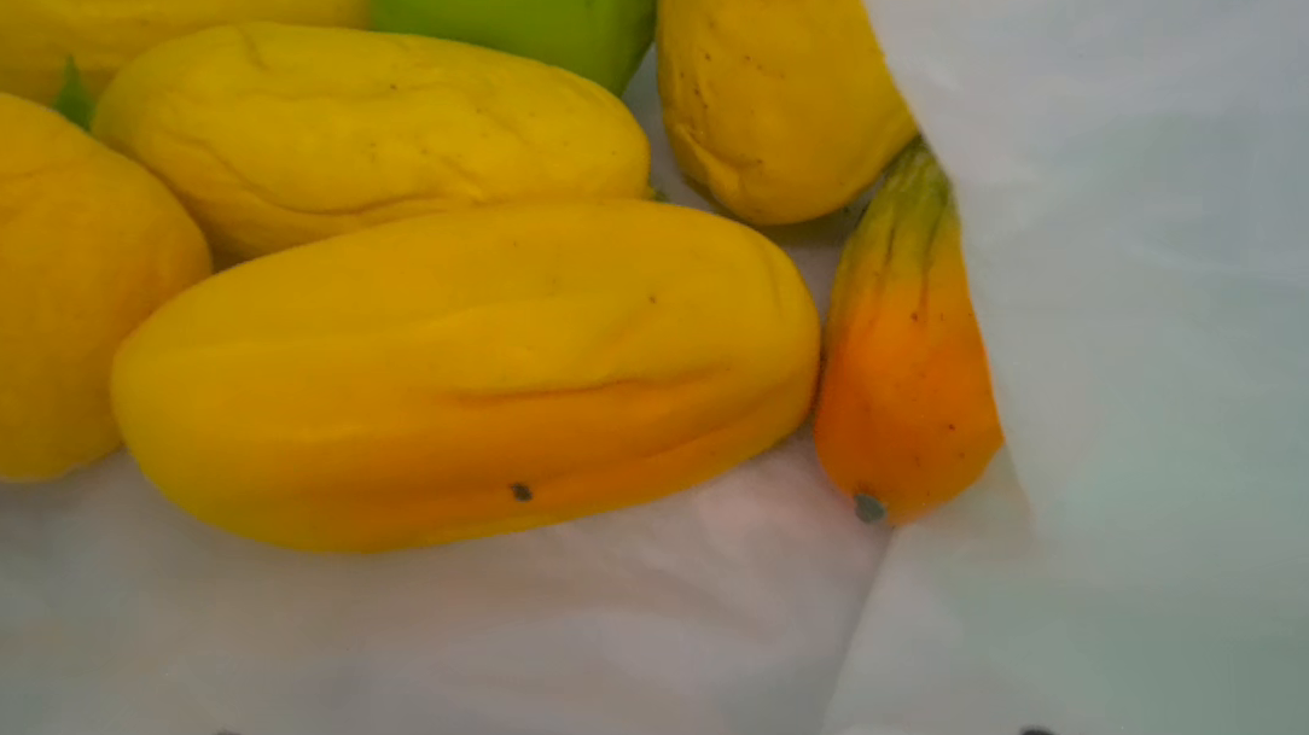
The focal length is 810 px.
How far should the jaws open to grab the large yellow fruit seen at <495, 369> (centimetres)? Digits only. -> 5.4
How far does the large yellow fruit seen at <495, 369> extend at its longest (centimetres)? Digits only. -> 11.9
